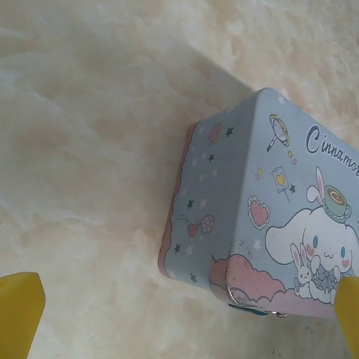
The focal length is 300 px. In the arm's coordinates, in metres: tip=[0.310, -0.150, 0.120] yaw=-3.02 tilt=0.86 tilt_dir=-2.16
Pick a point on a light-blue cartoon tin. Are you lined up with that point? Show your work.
Light-blue cartoon tin: at (282, 217)
Going straight down, the gripper lands at: (82, 259)
Error right in the picture ≈ 0.091 m
Error up in the picture ≈ 0.026 m
Picture right, in the arm's axes = (cos(yaw), sin(yaw)) = (cos(-3.02), sin(-3.02)) = (-0.993, -0.121)
Picture up, in the arm's axes = (-sin(yaw), cos(yaw)) = (0.121, -0.993)
Move = error right * picture right + error up * picture up = 0.091 * (-0.993, -0.121) + 0.026 * (0.121, -0.993) = (-0.087, -0.037) m
Goal = tip + move = (0.310, -0.150) + (-0.087, -0.037) = (0.223, -0.187) m
Distance to move = sqrt((-0.087)^2 + (-0.037)^2) = 0.095 m
Lined up (within 0.02 m)? 0.095 >= 0.02, so no
